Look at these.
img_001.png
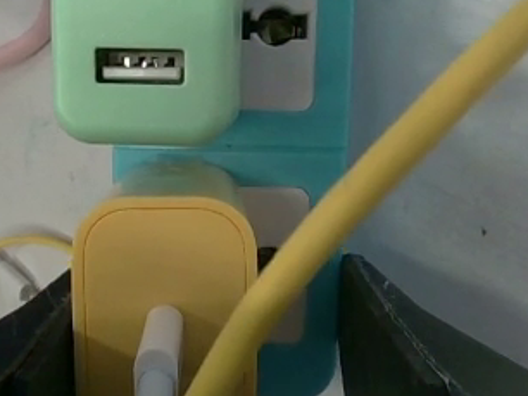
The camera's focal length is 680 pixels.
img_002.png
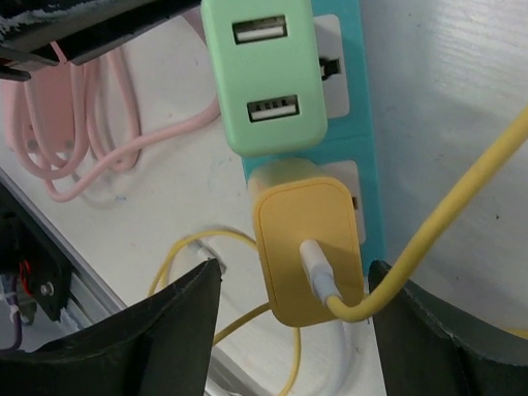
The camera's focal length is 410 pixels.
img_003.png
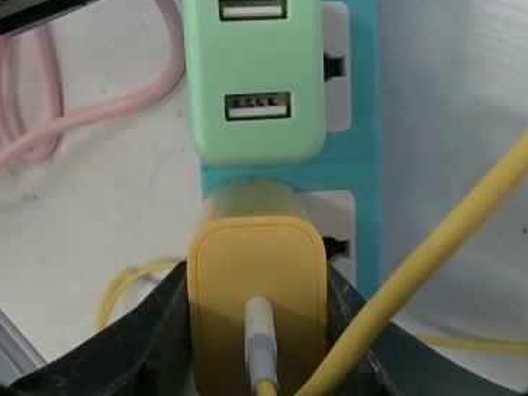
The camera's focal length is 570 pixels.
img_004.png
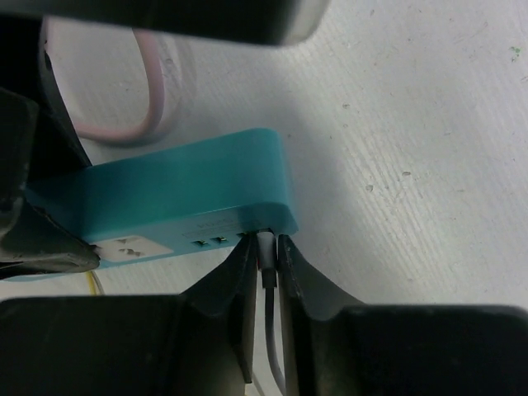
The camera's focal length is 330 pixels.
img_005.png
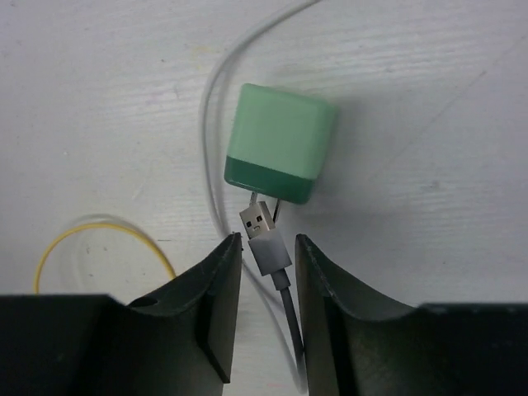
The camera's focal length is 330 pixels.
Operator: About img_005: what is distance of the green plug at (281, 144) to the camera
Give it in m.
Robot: Approximately 0.135 meters.
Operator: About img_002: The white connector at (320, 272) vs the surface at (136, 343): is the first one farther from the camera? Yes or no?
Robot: yes
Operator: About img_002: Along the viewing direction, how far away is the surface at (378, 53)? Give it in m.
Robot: 0.173 meters or so.
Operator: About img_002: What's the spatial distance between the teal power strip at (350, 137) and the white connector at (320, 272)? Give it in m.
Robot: Around 0.058 meters.
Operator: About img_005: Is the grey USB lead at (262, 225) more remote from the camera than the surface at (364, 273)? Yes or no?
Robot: no
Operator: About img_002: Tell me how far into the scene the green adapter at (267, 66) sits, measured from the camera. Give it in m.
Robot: The depth is 0.100 meters.
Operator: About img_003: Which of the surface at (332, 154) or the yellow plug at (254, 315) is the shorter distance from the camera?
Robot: It looks like the yellow plug at (254, 315) is nearer.
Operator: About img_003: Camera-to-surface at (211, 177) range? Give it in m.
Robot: Depth: 0.150 meters.
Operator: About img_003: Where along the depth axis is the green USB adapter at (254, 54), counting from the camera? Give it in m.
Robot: 0.116 meters or so.
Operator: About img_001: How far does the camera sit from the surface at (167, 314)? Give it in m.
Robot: Maybe 0.104 meters.
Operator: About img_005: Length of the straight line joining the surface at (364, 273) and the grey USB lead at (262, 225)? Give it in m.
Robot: 0.066 meters or so.
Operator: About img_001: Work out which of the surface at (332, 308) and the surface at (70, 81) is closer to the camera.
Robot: It's the surface at (70, 81).
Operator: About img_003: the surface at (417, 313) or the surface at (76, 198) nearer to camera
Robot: It looks like the surface at (417, 313) is nearer.
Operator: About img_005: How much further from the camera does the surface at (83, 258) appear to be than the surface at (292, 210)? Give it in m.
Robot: My estimate is 0.053 meters.
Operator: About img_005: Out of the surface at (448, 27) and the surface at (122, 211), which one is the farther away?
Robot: My answer is the surface at (122, 211).
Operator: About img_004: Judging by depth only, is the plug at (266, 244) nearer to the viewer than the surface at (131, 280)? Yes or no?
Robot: yes
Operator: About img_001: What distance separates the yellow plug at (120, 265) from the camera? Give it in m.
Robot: 0.105 meters.
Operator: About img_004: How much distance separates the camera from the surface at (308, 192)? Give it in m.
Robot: It's about 0.166 meters away.
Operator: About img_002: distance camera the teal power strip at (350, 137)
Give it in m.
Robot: Looks like 0.140 meters.
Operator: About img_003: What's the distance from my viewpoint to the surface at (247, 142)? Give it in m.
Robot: Maybe 0.119 meters.
